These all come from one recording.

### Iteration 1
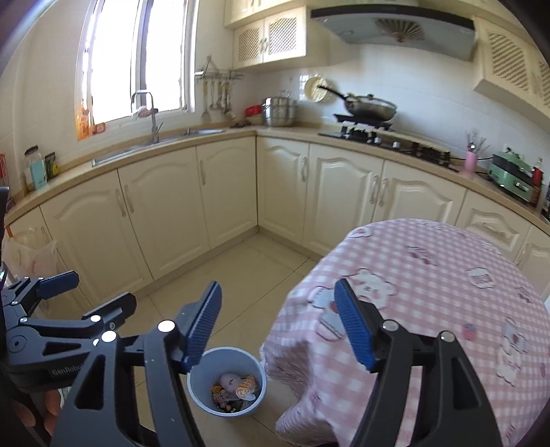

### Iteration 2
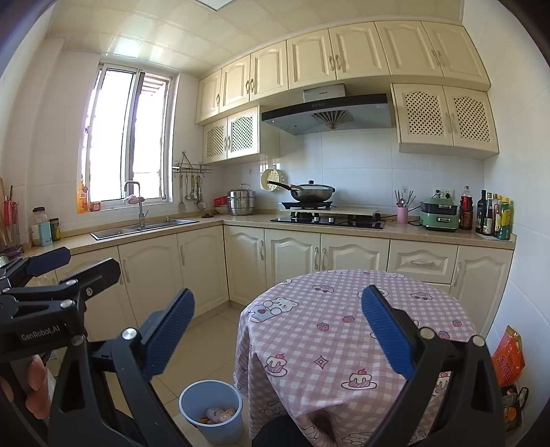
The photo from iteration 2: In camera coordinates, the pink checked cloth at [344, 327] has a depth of 40.9 cm.
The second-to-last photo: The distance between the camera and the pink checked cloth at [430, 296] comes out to 24.0 cm.
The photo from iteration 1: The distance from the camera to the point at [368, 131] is 103.1 cm.
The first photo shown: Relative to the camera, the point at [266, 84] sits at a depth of 166.3 cm.
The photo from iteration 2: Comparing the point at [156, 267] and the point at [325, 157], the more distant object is the point at [325, 157].
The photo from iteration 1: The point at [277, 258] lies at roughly 142.6 cm from the camera.
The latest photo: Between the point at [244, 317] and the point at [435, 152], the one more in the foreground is the point at [244, 317].
